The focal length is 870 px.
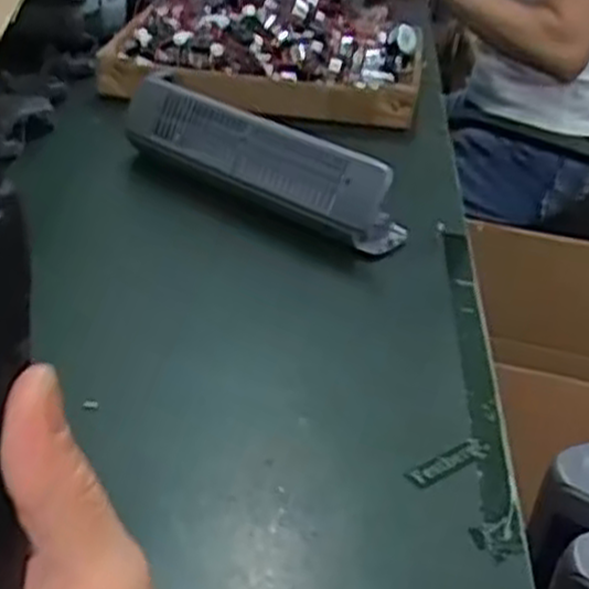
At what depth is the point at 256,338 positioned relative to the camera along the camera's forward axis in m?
0.616

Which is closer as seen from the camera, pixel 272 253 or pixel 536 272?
pixel 272 253

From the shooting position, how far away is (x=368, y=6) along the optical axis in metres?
1.218

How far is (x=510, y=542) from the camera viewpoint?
481 millimetres

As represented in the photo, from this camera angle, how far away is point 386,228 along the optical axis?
2.501ft

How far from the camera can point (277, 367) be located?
0.602m

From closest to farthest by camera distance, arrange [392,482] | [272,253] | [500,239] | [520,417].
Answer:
[392,482], [272,253], [520,417], [500,239]

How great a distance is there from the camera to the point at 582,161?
1.408 m

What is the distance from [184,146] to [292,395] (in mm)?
330

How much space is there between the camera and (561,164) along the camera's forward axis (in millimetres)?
1405

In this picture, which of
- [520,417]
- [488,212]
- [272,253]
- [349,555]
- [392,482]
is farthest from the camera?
[488,212]

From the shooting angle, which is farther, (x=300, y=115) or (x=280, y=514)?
(x=300, y=115)

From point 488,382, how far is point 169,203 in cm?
34.8

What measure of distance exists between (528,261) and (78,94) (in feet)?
2.086

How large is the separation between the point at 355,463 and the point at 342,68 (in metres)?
0.622

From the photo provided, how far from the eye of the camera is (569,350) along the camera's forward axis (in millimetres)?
1299

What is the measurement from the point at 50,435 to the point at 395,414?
39.8 centimetres

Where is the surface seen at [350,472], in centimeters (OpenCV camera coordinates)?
(3.3, 10.7, 52.0)

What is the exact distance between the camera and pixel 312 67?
102.7 cm

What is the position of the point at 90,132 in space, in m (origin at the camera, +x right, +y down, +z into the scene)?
(-0.210, -0.166, 0.898)

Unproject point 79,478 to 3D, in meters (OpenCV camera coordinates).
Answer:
(-0.050, 0.043, 0.198)

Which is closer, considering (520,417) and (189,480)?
(189,480)

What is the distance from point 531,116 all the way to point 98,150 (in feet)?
2.947
